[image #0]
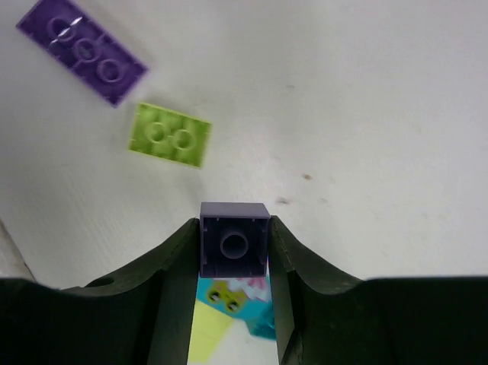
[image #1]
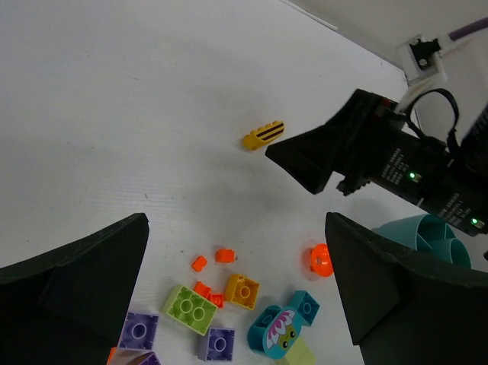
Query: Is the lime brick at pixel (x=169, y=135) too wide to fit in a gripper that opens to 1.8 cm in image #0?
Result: Yes
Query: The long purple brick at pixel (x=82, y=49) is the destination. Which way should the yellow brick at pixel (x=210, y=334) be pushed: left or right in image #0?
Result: Left
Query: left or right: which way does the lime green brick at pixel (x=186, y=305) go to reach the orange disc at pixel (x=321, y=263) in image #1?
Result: Right
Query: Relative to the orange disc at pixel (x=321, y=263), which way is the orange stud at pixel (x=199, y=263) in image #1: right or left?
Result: Left
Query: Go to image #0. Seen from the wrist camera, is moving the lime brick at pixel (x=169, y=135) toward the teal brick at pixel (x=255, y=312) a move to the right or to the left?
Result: Right
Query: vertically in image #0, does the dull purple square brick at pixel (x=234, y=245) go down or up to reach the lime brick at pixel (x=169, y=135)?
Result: Up
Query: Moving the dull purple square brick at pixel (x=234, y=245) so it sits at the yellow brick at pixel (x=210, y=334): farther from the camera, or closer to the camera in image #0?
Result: Farther
